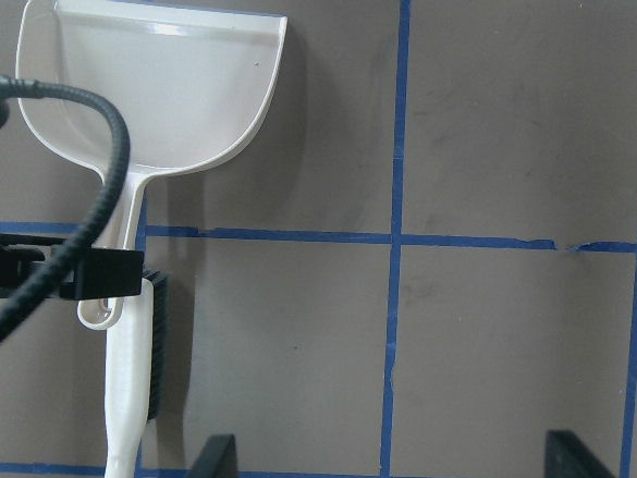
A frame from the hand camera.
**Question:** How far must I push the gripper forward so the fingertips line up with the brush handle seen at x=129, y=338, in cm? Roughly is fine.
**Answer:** The brush handle seen at x=129, y=338 lies ahead of the gripper tips, along the gripper axis, by 27 centimeters.

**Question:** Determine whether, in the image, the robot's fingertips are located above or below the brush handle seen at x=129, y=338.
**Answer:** In the image, the robot's fingertips are below the brush handle seen at x=129, y=338.

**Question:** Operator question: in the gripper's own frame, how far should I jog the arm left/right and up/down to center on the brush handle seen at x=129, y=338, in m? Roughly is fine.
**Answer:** To line the gripper up with the brush handle seen at x=129, y=338 in its own frame, it should move 0.20 meters left and 0.03 meters down.

